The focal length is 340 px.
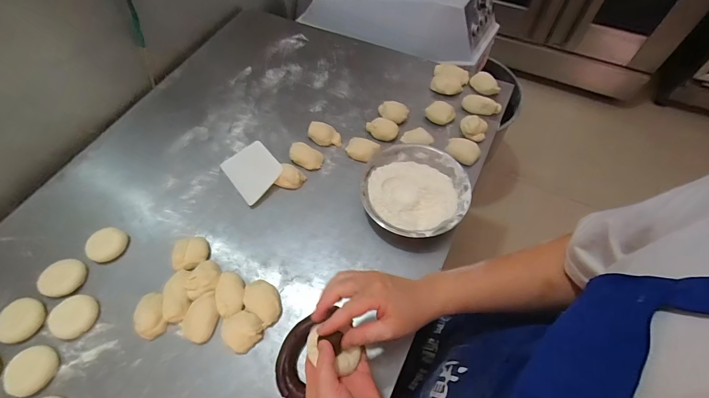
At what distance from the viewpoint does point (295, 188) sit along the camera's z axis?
2.178ft

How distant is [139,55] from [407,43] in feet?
2.391

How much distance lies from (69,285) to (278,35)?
80.7 centimetres

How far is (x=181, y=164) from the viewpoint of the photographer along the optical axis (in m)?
0.713

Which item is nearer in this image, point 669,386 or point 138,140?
point 669,386

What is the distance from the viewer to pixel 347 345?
385 millimetres

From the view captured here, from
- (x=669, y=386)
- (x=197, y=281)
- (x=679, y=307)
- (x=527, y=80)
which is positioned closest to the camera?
(x=669, y=386)

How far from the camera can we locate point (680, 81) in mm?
1579

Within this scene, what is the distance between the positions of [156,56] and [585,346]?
987 mm

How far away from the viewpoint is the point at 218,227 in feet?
2.060

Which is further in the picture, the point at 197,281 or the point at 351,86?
the point at 351,86

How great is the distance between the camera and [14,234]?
635 millimetres

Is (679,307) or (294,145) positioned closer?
(679,307)

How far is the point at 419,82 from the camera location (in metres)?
0.813

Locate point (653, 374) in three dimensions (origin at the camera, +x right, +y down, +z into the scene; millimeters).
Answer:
(167, 98, 190)

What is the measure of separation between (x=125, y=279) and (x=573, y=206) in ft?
5.235

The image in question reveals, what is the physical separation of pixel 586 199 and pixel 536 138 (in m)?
0.431

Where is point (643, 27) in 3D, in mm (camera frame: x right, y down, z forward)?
(1239, -733, 1456)

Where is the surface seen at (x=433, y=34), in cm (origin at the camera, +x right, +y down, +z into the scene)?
(22.9, -47.7, 98.5)

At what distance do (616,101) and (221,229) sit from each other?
2.038m

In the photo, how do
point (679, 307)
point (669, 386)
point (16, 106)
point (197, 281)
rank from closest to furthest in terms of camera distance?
1. point (669, 386)
2. point (679, 307)
3. point (197, 281)
4. point (16, 106)

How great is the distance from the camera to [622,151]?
1786mm

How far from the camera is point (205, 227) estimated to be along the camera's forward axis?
2.062 feet
